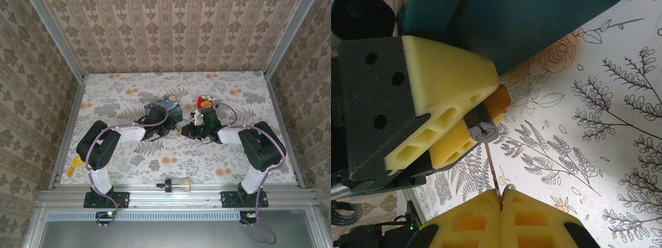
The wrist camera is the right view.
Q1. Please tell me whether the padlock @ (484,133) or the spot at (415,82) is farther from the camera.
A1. The padlock @ (484,133) is deeper.

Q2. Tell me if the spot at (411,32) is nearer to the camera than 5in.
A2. Yes

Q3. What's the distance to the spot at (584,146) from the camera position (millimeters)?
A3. Depth: 112mm.

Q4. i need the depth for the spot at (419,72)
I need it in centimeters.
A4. 7.3cm.

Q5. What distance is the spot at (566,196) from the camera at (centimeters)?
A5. Depth: 12.2cm.

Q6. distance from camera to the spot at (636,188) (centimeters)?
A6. I'd estimate 9.1cm.

